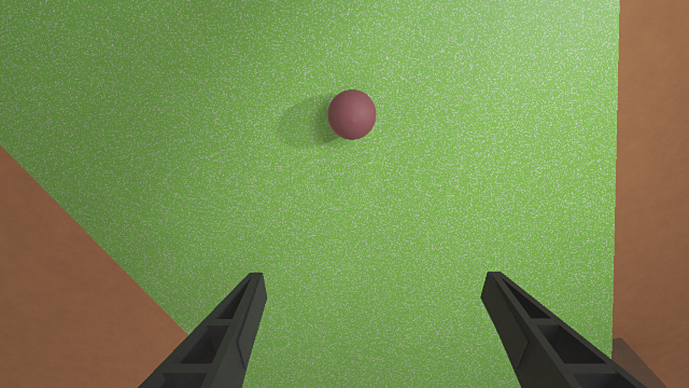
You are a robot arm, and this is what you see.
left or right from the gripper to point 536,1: Right
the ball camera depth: 13.0 in
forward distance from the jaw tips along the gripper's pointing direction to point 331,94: 11.6 in
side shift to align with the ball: 0.2 in to the left
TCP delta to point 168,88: 8.8 in to the left, 1.0 in up, 11.4 in forward
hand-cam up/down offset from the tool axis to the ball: 0.3 in up
